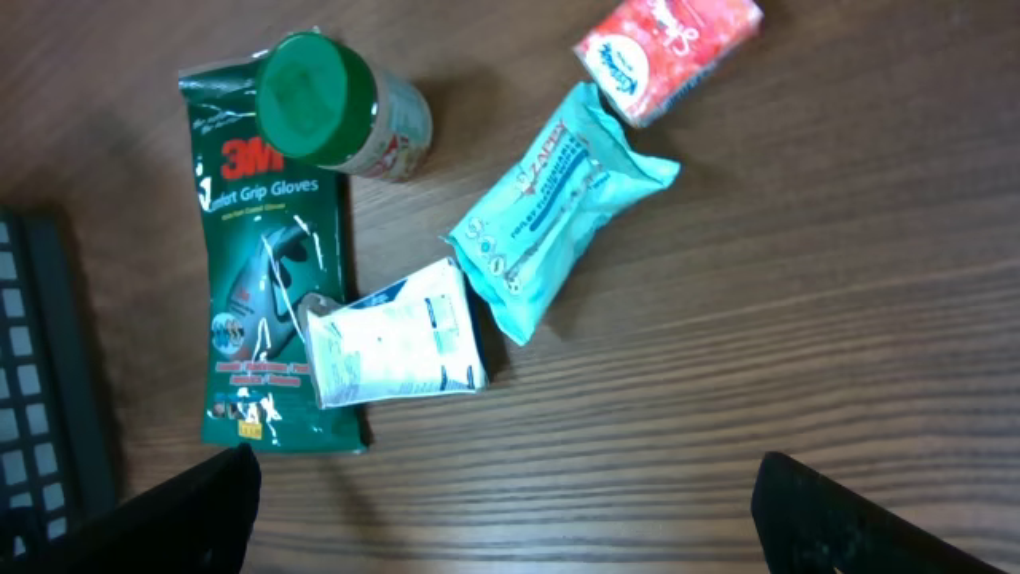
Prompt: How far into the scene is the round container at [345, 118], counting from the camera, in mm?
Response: 261

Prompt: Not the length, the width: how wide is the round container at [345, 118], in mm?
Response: 59

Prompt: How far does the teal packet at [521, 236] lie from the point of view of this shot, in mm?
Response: 274

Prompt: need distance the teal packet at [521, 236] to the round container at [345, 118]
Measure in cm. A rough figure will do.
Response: 11

